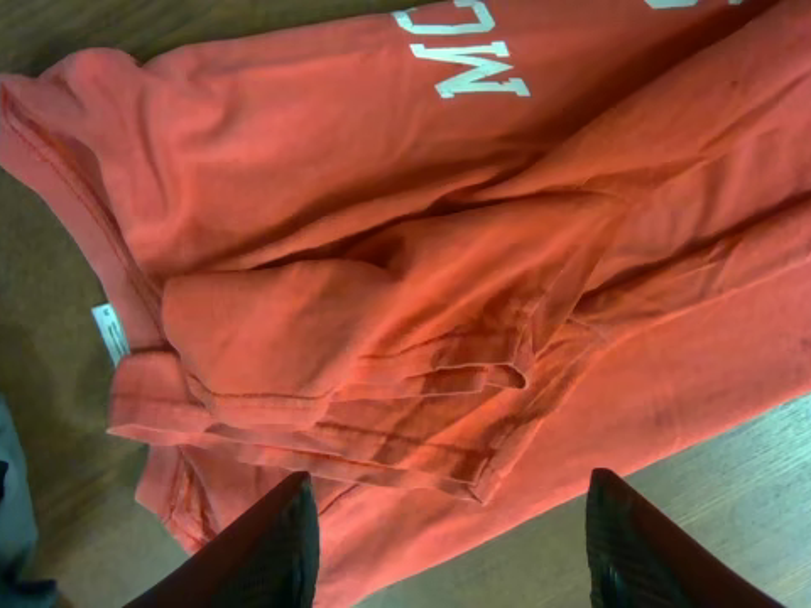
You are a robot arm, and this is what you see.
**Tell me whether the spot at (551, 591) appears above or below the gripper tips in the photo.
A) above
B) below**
B

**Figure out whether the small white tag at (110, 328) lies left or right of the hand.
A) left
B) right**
A

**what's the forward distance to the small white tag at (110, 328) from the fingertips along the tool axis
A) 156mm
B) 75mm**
A

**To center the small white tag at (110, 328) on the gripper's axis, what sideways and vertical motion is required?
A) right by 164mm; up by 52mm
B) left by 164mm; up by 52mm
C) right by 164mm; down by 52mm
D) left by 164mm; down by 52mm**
D

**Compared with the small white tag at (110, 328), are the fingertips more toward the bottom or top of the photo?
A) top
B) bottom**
B

